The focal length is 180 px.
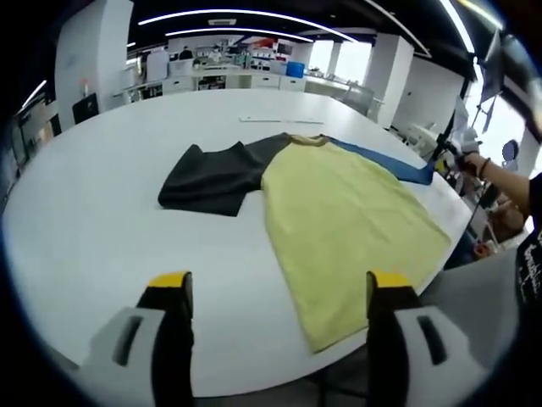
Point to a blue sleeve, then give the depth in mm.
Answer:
(386,160), 453 mm

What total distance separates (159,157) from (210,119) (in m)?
0.239

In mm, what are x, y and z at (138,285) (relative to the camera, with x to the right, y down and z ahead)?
(-164, 100, 142)

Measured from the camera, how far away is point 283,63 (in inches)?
87.40

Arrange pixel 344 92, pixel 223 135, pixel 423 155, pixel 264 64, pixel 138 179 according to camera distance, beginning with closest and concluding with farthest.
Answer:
pixel 138 179
pixel 223 135
pixel 423 155
pixel 344 92
pixel 264 64

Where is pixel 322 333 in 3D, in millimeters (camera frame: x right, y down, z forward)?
(46, 139, 143)

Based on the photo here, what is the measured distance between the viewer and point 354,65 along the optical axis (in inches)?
147.17

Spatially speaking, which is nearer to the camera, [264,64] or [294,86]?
[294,86]

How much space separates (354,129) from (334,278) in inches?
24.11

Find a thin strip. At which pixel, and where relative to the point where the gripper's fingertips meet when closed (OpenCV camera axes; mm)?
[279,118], offset (7, -326, 436)

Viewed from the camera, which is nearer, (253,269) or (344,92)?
(253,269)

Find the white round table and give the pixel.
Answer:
[102,203]

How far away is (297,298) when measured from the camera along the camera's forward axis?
173mm

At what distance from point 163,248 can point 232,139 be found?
31.0 centimetres

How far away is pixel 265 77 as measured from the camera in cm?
198.7

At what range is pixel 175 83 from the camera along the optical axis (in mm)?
1610

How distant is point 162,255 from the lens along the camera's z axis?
180 millimetres

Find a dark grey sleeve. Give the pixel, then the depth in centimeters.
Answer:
(212, 174), 28.3 centimeters

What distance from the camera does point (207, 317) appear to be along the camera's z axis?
0.142 meters

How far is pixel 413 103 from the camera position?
121.57 inches

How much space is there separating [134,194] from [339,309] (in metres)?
0.358
